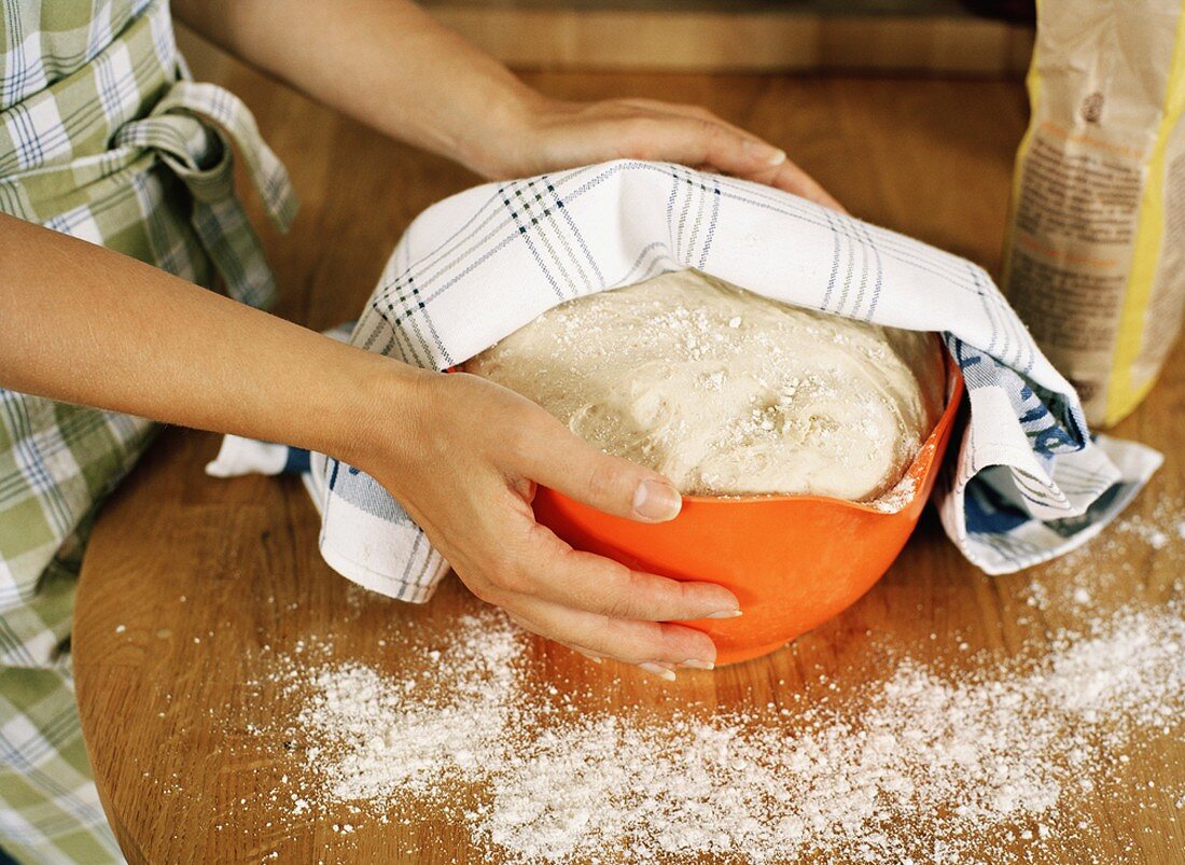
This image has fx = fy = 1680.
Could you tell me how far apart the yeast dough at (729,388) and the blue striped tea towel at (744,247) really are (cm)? 7.1 centimetres
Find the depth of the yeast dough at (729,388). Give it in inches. 30.9 inches
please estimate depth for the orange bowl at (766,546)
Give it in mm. 764 millimetres
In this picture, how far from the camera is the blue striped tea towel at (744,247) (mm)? 803 millimetres
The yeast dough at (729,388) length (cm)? 22.1 centimetres
